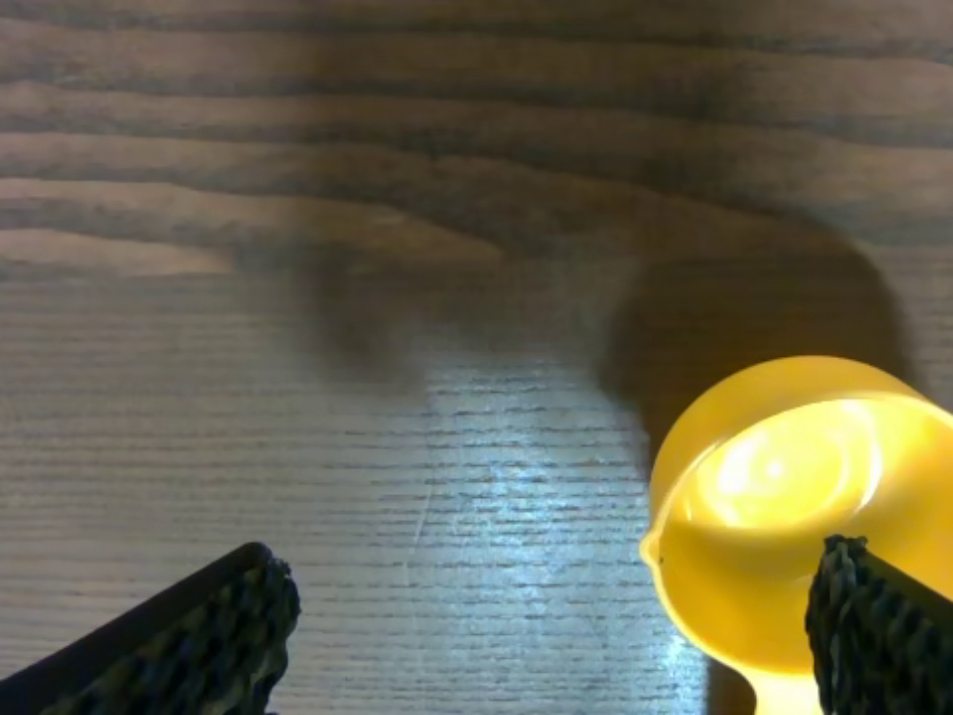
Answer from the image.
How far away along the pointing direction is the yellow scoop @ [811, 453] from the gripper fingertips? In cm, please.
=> 4.7 cm.
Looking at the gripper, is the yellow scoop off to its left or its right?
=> Right.
